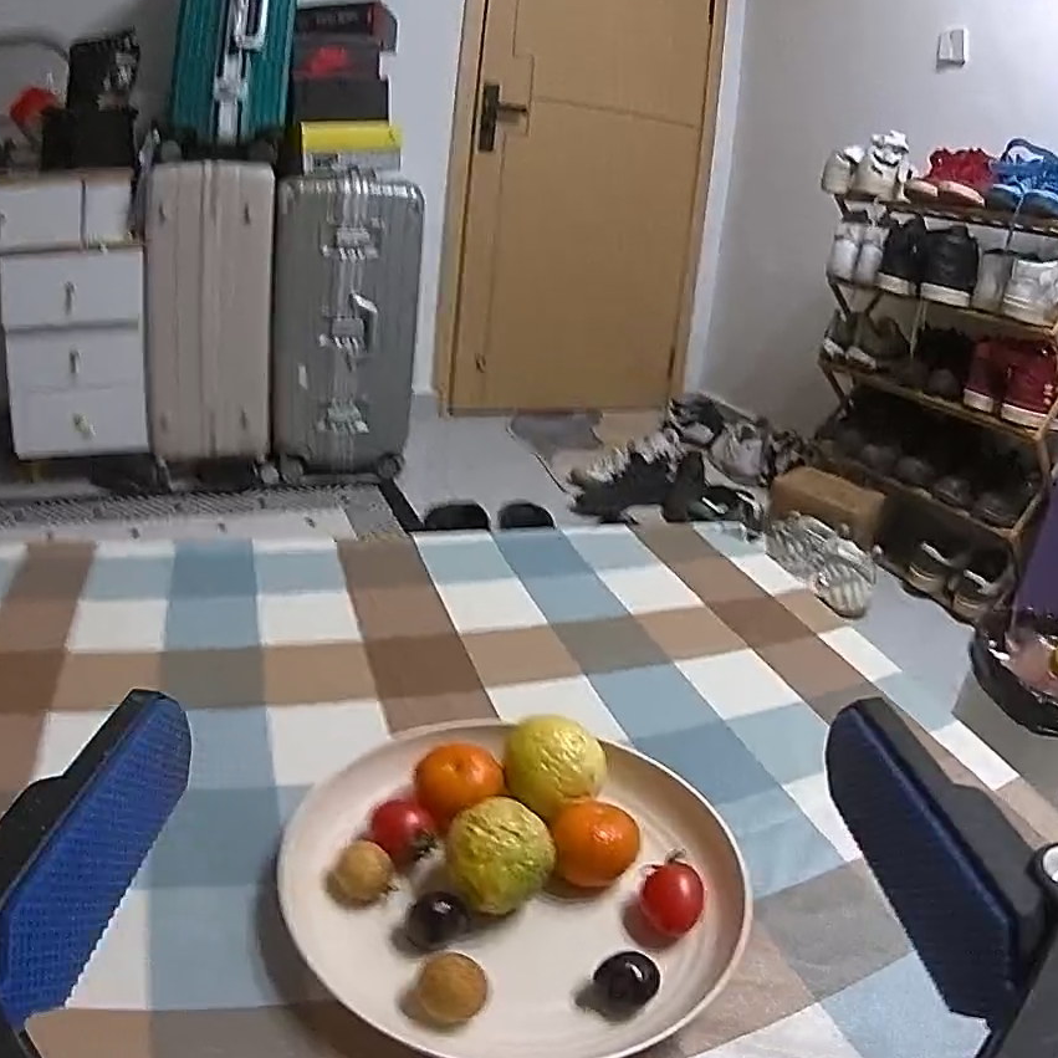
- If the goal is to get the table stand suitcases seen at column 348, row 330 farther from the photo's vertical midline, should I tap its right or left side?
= right
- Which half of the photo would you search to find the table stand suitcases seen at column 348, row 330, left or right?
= left
